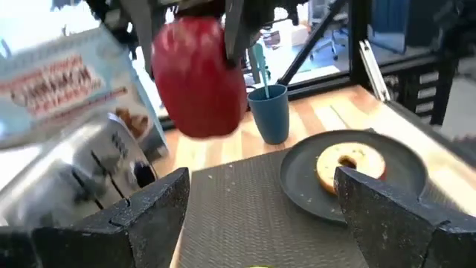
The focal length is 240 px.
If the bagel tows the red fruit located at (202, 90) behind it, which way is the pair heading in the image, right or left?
right

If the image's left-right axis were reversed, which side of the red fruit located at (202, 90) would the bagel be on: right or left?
left

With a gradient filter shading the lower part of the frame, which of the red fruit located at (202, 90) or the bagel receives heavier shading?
the bagel

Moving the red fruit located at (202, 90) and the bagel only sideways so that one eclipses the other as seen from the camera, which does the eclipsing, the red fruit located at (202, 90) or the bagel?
the red fruit

